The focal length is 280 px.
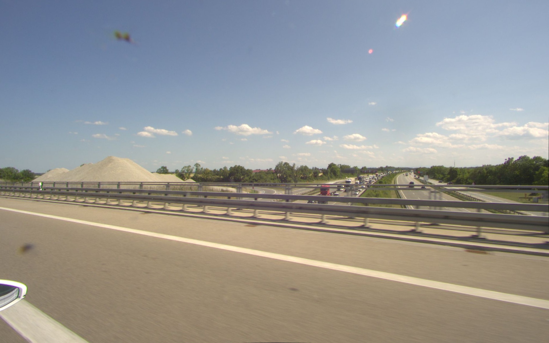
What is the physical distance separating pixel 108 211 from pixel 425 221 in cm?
1288

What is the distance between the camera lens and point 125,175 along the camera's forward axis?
75772 millimetres

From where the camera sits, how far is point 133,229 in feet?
27.8

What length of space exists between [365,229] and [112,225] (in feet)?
25.6

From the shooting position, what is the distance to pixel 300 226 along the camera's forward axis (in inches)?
331

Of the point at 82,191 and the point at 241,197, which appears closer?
the point at 241,197

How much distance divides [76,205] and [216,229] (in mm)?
11962

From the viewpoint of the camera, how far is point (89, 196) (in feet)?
55.0

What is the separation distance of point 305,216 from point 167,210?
6.43 metres

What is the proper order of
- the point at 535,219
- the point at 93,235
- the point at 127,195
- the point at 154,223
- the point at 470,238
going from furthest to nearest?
the point at 127,195, the point at 154,223, the point at 93,235, the point at 470,238, the point at 535,219

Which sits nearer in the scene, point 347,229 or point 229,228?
point 347,229

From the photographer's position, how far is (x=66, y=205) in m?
16.0

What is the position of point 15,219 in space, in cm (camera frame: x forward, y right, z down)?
(1036, -958, 153)

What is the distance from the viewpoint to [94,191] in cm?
1646

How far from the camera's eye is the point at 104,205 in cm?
1481

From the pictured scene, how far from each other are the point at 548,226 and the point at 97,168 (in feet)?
293

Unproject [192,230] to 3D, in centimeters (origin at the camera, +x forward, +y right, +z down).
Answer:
(828, -243, 152)

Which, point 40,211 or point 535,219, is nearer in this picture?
point 535,219

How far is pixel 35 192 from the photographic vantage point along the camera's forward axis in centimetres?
2161

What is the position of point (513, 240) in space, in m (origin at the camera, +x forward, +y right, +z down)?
(6.36, 5.42, 1.40)

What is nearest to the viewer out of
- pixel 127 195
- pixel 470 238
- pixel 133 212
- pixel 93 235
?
pixel 470 238

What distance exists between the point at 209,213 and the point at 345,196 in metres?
5.43

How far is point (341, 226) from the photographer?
8333mm
